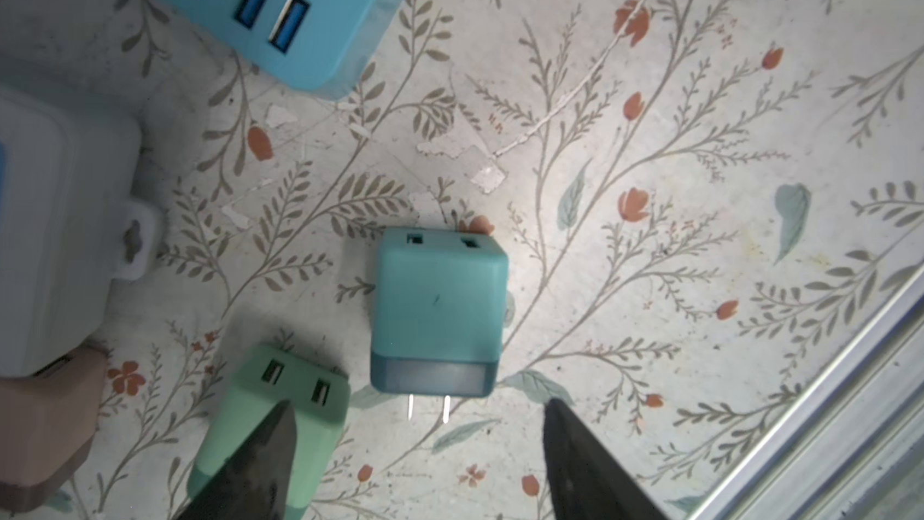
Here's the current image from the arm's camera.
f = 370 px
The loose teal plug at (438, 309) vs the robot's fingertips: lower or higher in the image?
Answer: higher
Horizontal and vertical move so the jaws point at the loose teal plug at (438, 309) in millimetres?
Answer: right by 7 mm, up by 13 mm
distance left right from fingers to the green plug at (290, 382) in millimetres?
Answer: left by 43 mm
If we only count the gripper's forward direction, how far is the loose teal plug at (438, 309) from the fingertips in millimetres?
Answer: 25 mm
